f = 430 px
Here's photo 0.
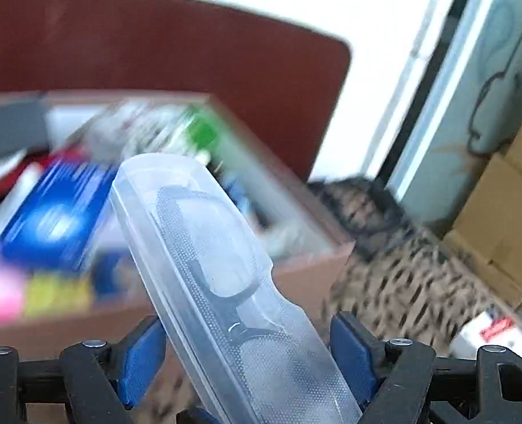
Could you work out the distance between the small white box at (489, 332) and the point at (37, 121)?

Approximately 52 centimeters.

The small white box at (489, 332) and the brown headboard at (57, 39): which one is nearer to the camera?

The brown headboard, it seems.

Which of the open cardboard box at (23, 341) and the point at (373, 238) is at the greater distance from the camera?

The point at (373, 238) lies farther out.

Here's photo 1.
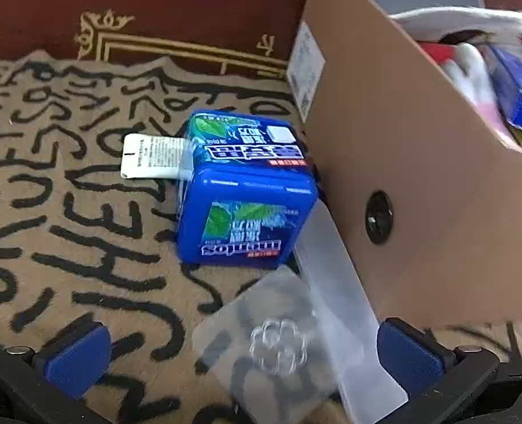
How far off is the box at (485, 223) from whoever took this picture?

I'd estimate 15 centimeters.

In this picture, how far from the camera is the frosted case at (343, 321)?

Estimated at 19 centimeters.

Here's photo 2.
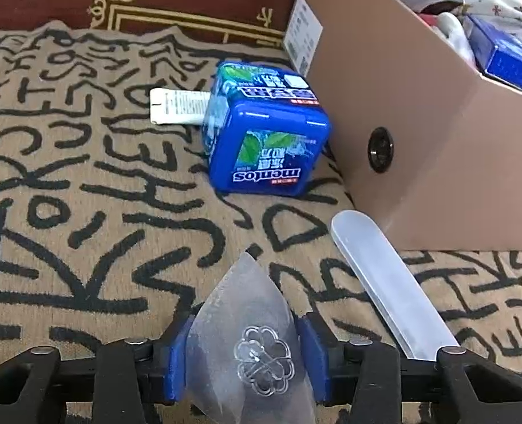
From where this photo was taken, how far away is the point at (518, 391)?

Approximately 7 centimeters.

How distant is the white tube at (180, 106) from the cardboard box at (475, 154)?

About 18 centimeters, straight-line.

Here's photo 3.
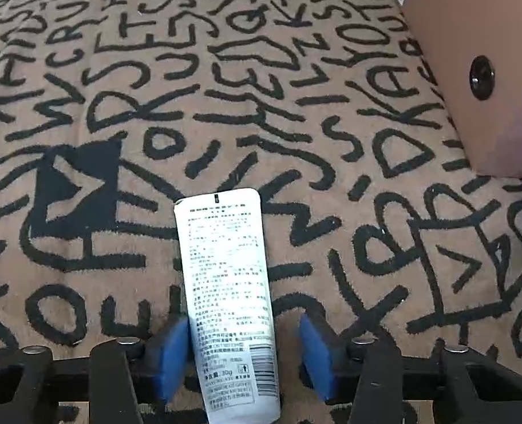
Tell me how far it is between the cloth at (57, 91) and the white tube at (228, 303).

Straight line: 17 centimeters.

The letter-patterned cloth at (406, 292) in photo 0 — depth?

Close to 51 centimeters.

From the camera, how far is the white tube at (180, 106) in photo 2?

It's roughly 27 centimeters from the lens.

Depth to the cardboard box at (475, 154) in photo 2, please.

The depth is 19 centimeters.

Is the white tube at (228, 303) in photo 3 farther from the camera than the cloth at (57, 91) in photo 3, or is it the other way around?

The more distant is the cloth.

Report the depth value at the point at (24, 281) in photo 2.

The point at (24, 281) in photo 2 sits about 15 centimeters away.

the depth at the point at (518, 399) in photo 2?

Around 7 centimeters.

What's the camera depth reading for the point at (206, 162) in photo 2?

The point at (206, 162) in photo 2 sits about 24 centimeters away.

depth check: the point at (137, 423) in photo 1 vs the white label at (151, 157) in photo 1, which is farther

The white label at (151, 157) in photo 1, I'd say.

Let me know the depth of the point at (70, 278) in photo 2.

Its depth is about 16 centimeters.

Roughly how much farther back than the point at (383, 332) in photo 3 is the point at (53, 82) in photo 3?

About 6 centimeters further away.

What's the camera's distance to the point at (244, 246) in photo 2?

Approximately 20 centimeters.

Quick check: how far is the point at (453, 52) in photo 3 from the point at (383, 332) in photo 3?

Around 19 centimeters.

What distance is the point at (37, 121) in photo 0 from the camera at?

30 centimeters from the camera.

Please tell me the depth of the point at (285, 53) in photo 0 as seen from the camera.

Its depth is about 52 centimeters.

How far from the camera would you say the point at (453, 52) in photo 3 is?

Roughly 24 centimeters.

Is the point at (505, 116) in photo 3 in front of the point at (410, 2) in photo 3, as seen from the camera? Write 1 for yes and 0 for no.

1

